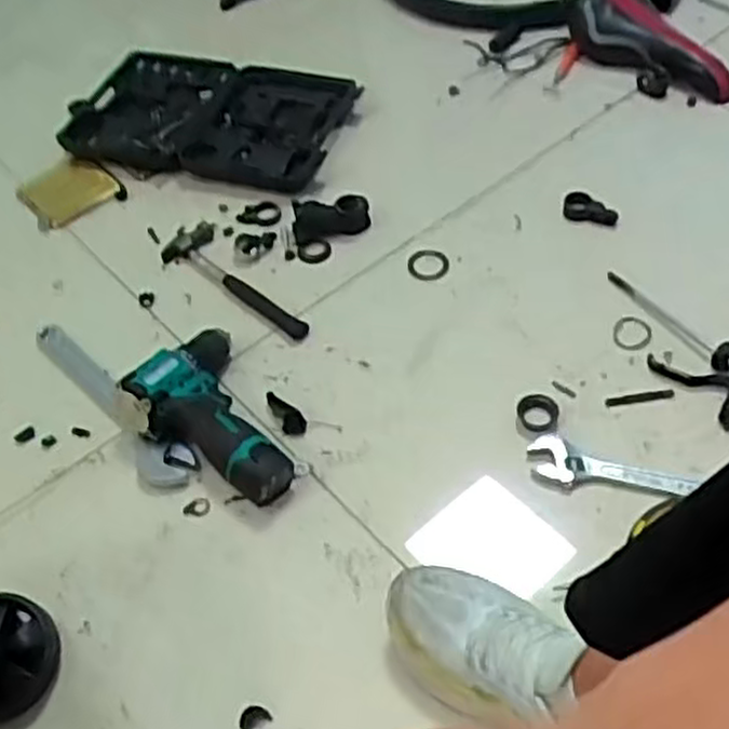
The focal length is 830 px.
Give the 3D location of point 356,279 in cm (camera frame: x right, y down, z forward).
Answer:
(-0.9, -10.2, 99.4)

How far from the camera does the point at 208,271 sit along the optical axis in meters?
1.011

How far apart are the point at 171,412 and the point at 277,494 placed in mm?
138

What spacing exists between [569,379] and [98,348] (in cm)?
53.2

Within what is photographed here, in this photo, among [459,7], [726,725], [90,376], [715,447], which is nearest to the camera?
[726,725]

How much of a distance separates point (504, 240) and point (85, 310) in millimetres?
517

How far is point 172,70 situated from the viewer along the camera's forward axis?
122.2 centimetres

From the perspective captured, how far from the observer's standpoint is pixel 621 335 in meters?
0.928

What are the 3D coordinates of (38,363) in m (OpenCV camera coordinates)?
(-0.375, -0.001, 0.951)

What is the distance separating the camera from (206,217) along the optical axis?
3.476ft

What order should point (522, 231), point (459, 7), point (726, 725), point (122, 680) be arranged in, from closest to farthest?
point (726, 725) → point (122, 680) → point (522, 231) → point (459, 7)

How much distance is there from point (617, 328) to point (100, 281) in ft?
2.018

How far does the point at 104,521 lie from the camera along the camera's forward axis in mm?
819

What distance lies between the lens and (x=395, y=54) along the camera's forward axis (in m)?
1.336

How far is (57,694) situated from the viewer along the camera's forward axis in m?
0.704

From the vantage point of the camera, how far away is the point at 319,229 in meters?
1.035

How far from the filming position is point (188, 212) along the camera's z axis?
3.519ft

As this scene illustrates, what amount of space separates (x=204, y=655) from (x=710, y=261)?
0.757 m

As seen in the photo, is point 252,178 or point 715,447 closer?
point 715,447

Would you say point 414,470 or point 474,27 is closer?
point 414,470

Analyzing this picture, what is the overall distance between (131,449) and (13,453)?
12.5 cm

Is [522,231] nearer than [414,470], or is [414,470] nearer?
[414,470]

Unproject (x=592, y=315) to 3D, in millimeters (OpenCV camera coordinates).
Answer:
(260, -55, 949)
